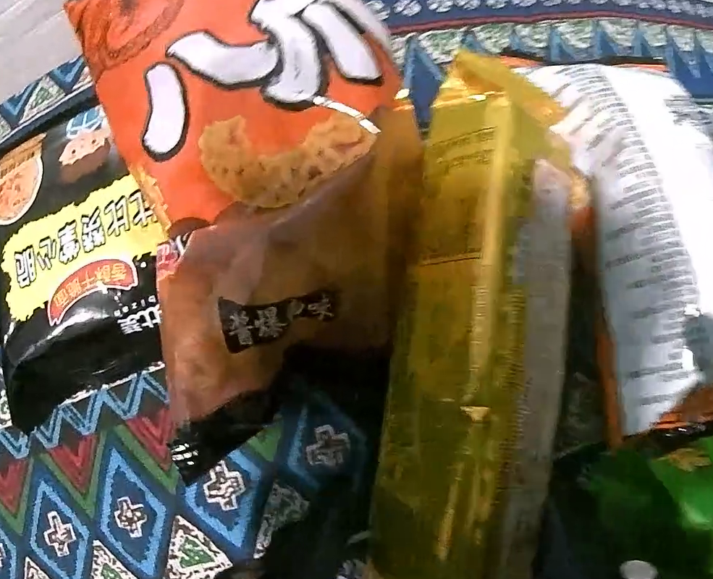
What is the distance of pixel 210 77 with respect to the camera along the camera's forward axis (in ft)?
0.29

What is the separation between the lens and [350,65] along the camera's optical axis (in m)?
0.09

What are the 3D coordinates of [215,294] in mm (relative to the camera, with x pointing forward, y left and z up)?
(86, 28, 0)

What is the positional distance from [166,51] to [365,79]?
49mm

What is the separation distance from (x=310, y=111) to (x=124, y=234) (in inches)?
2.80

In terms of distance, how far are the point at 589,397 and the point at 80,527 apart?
186 mm

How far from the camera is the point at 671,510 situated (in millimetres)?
89

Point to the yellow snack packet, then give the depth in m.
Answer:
(464, 346), 0.093 m

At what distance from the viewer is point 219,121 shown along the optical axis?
0.09 m

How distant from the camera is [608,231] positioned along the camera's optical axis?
12.0cm

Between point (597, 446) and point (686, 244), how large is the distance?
0.08 m

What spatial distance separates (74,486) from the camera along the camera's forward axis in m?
0.12

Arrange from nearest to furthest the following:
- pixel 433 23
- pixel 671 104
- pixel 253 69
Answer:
pixel 253 69 → pixel 671 104 → pixel 433 23

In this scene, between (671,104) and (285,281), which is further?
(671,104)

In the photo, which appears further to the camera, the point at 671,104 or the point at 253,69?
the point at 671,104

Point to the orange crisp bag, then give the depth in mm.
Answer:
(255, 171), 89 mm

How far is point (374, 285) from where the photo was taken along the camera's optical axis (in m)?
0.10

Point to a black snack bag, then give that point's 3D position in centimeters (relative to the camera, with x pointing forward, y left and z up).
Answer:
(74, 265), at (11.8, 8.8, 1.1)

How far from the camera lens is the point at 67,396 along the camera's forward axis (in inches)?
4.99

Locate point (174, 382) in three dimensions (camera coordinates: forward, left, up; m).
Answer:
(0.087, 0.039, -0.018)
